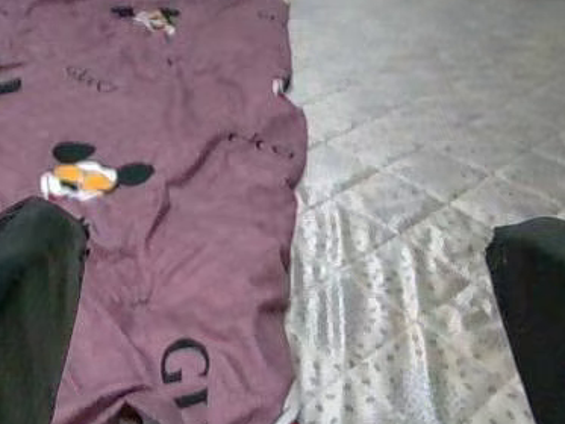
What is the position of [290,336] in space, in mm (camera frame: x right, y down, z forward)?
(6, 116, 572)

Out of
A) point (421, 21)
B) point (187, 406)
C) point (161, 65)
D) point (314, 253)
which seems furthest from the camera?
point (421, 21)

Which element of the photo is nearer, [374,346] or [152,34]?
[374,346]

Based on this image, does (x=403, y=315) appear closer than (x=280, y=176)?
Yes

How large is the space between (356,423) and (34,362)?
1.513 ft

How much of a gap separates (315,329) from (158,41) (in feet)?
2.089

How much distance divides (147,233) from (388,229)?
267 mm

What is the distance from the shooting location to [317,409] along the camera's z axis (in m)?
0.511

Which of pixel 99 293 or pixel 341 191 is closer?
pixel 99 293

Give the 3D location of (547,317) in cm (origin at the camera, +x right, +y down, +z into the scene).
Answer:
(3.7, 1.5, 8.8)

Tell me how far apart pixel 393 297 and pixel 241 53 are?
54.3 centimetres

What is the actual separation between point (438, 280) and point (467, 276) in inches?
1.29

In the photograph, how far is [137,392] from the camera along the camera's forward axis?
380mm

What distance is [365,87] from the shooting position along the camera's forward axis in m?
0.984

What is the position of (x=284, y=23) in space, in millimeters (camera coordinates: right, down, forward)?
(2, -353, 1157)

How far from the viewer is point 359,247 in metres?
0.675

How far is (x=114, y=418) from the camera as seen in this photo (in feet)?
1.218

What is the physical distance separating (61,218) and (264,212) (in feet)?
1.946

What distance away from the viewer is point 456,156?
0.832 metres

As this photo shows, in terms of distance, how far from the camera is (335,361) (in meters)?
0.552

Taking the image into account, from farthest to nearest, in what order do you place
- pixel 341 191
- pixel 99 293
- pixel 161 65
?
pixel 161 65, pixel 341 191, pixel 99 293

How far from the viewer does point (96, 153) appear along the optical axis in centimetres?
76.6

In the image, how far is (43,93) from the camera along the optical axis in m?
0.879
